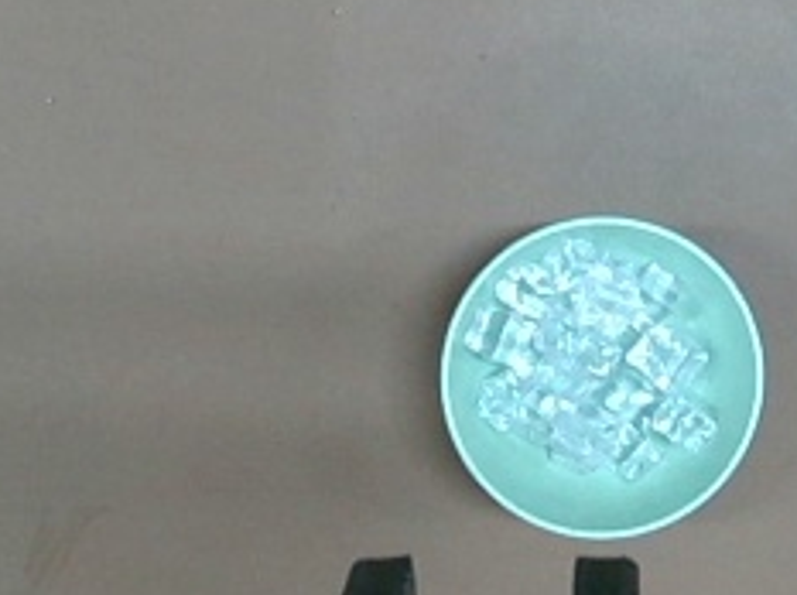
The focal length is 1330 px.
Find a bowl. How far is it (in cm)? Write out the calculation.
Pixel: (470, 435)
Edge pixels: (439, 377), (764, 377)
Apparent size = 764 − 439 = 325 px
Physical size ≈ 13.9 cm
Distance = focal length × physical size ÷ apparent size = 1330 × 13.9 ÷ 325 = 56.9 cm
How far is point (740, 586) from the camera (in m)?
0.61
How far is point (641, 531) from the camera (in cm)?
55.6
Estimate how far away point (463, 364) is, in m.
0.57
